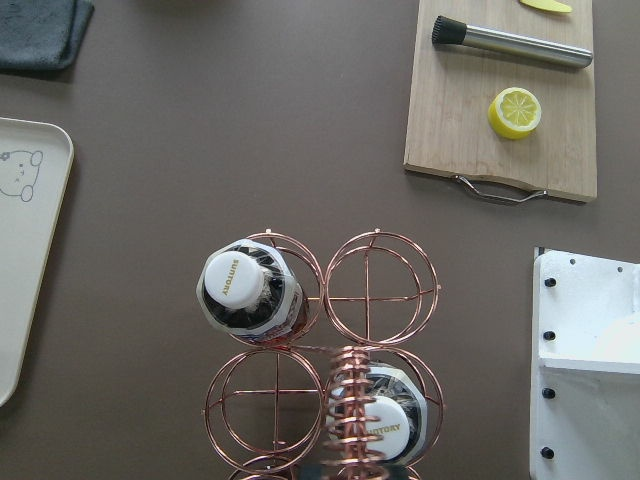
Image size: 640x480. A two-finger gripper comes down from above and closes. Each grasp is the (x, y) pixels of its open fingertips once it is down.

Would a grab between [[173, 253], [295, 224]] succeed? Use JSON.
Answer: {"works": false, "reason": "slips"}

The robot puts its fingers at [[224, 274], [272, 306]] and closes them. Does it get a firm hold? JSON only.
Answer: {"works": false, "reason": "too_narrow"}

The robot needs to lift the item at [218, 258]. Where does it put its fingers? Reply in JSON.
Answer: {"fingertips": [[184, 306], [308, 275]]}

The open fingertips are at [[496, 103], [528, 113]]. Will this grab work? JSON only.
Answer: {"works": false, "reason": "too_narrow"}

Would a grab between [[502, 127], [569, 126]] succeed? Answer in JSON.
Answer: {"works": false, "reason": "finger_hits_object"}

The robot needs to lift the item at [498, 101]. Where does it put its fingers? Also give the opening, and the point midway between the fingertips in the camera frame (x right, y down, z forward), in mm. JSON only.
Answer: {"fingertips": [[486, 96], [535, 139]], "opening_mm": 80, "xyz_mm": [236, -155, 576]}

